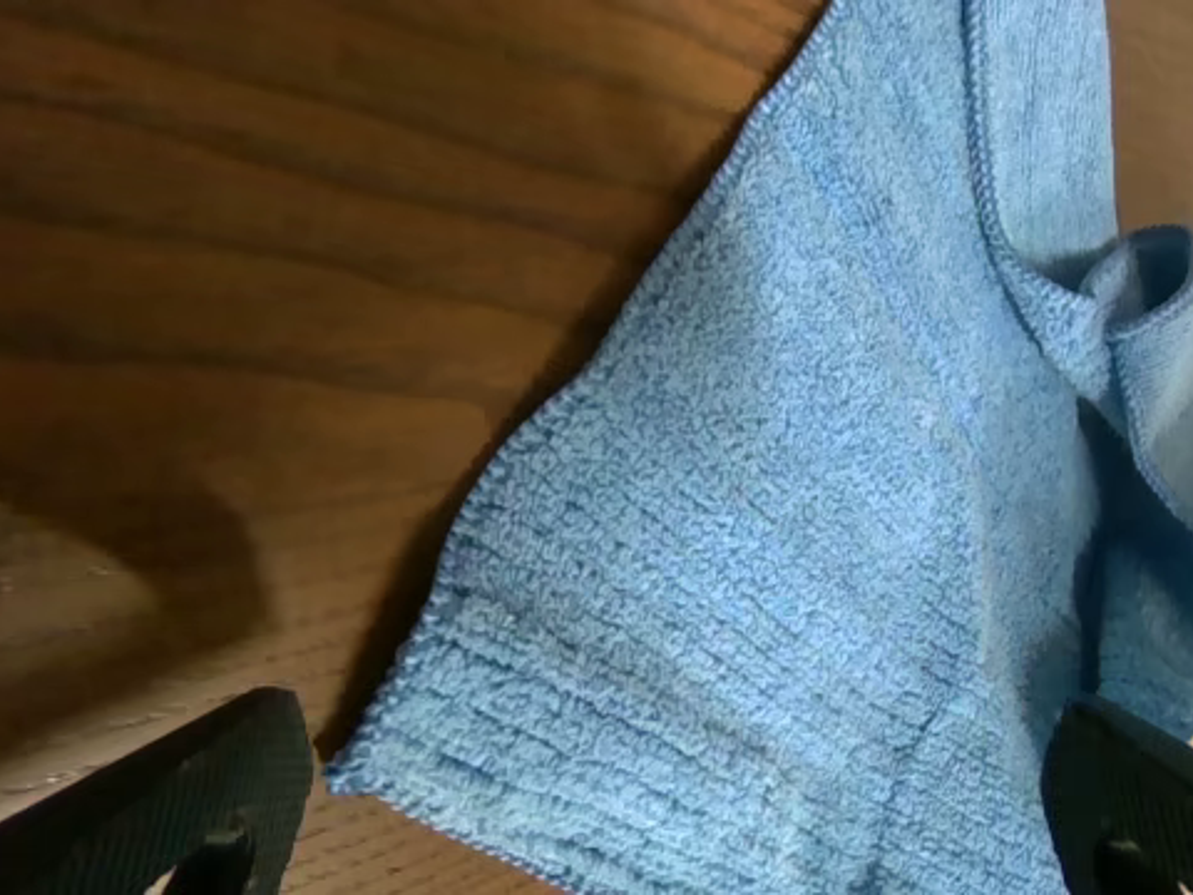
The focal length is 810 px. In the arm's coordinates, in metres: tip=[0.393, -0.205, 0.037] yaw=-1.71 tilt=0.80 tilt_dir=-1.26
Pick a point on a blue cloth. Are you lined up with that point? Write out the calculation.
Blue cloth: at (871, 518)
Going straight down, the gripper lands at: (498, 645)
Error right in the image ~ 0.093 m
Error up in the image ~ 0.006 m
Image right, in the arm's axes = (cos(yaw), sin(yaw)) = (cos(-1.71), sin(-1.71)) = (-0.139, -0.990)
Image up, in the arm's axes = (-sin(yaw), cos(yaw)) = (0.990, -0.139)
Move = error right * image right + error up * image up = 0.093 * (-0.139, -0.990) + 0.006 * (0.990, -0.139) = (-0.007, -0.093) m
Goal = tip + move = (0.393, -0.205) + (-0.007, -0.093) = (0.386, -0.298) m
Length of the move = sqrt((-0.007)**2 + (-0.093)**2) = 0.093 m
Lined up (within 0.02 m)? 0.093 >= 0.02, so no
